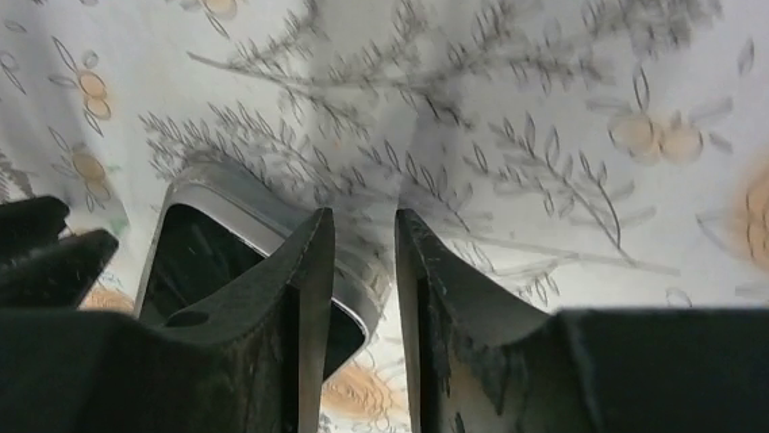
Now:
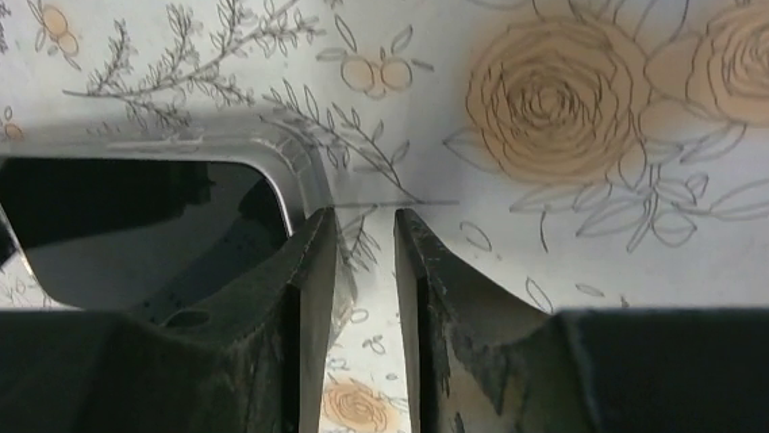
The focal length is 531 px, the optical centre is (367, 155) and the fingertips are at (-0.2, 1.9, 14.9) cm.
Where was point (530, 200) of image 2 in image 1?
[764, 287]
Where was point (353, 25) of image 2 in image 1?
[656, 83]
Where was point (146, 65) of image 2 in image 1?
[333, 54]
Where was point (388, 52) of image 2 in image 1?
[685, 119]
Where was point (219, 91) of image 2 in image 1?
[430, 107]
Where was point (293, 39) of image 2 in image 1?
[566, 79]
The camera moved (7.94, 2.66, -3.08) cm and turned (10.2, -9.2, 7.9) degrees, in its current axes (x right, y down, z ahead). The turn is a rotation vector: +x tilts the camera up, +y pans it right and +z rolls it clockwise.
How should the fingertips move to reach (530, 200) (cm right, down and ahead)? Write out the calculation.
In image 1: (764, 287)
Lens distortion: small
With the camera's turn undone = (764, 287) rotated by (-10.2, 9.2, -7.9) degrees = (974, 347)
Disparity in x = 974 - 530 = 444 px
Pixels from centre = 974 - 367 = 607 px
Depth = (focal length * move right - pixels from centre * move ahead) / disparity = (531 * 7.94 - 607 * (-3.08)) / 444 = (4216.14 - (-1869.56)) / 444 = 6085.7 / 444 = 13.7 cm
Right of the camera = (x - centre x) * depth / focal length = (530 - 367) * 13.7 / 531 = 4.2 cm
Down from the camera = (y - centre y) * depth / focal length = (200 - 155) * 13.7 / 531 = 1.2 cm
From the fingertips = (right, down, depth) - fingertips = (4.2, 1.2, 13.7) - (-0.2, 1.9, 14.9) = (4.4, -0.7, -1.2) cm
Between the fingers? maybe
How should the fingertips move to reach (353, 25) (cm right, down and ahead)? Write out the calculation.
In image 1: (656, 83)
Lens distortion: small
With the camera's turn undone = (656, 83) rotated by (-10.2, 9.2, -7.9) degrees = (764, 126)
Disparity in x = 764 - 353 = 411 px
Pixels from centre = 764 - 367 = 397 px
Depth = (focal length * move right - pixels from centre * move ahead) / disparity = (531 * 7.94 - 397 * (-3.08)) / 411 = (4216.14 - (-1222.76)) / 411 = 5438.9 / 411 = 13.2 cm
Right of the camera = (x - centre x) * depth / focal length = (353 - 367) * 13.2 / 531 = -0.3 cm
Down from the camera = (y - centre y) * depth / focal length = (25 - 155) * 13.2 / 531 = -3.2 cm
From the fingertips = (right, down, depth) - fingertips = (-0.3, -3.2, 13.2) - (-0.2, 1.9, 14.9) = (-0.1, -5.1, -1.7) cm
Between the fingers? no
